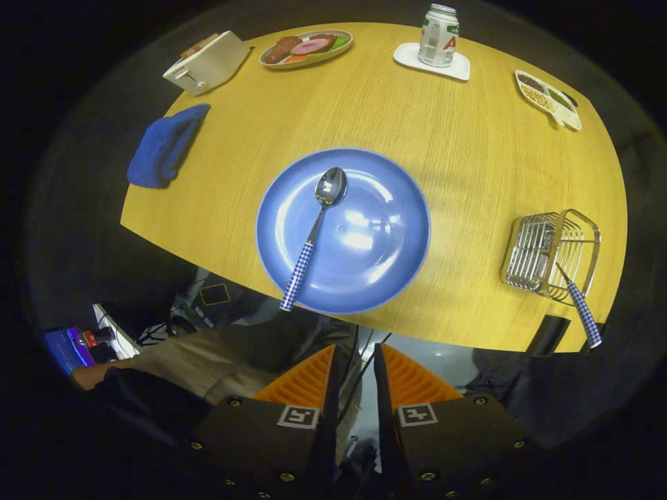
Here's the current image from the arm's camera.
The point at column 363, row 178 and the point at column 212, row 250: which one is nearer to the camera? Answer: the point at column 363, row 178
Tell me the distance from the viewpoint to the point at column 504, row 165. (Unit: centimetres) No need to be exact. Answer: 22 centimetres
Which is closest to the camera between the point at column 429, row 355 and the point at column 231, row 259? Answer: the point at column 231, row 259
